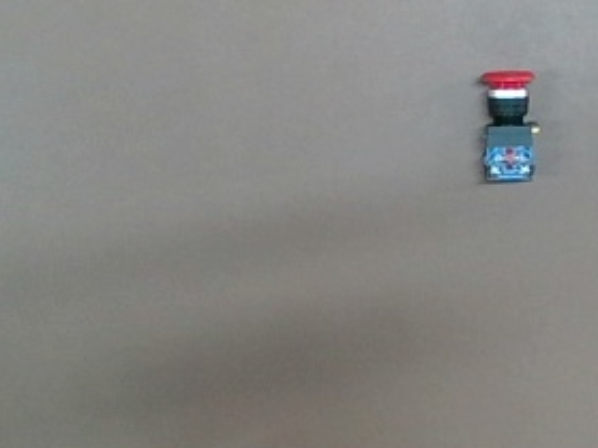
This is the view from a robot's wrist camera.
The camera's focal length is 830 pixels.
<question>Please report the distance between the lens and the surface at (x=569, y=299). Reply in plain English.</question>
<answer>The range from the camera to the surface at (x=569, y=299) is 60.1 centimeters.</answer>
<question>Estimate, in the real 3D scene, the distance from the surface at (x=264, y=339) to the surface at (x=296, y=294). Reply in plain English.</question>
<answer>In the real scene, the surface at (x=264, y=339) and the surface at (x=296, y=294) are separated by 4.3 centimeters, point to point.</answer>
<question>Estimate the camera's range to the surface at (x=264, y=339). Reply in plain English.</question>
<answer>The depth of the surface at (x=264, y=339) is 65.1 centimeters.</answer>
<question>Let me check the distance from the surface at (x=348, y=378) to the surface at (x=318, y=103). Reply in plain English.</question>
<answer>The 3D distance between the surface at (x=348, y=378) and the surface at (x=318, y=103) comes to 20.9 centimeters.</answer>
